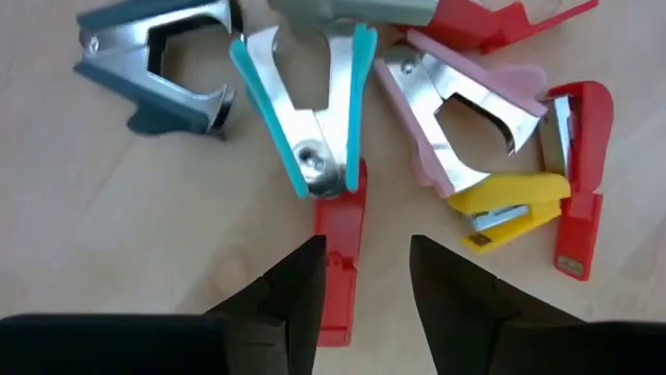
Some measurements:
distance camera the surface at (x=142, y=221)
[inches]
5 inches.
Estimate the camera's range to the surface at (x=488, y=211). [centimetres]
12 centimetres.
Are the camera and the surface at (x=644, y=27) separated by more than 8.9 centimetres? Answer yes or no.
Yes.
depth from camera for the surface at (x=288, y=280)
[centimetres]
7 centimetres.
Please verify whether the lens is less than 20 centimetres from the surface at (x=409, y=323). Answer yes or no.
Yes.
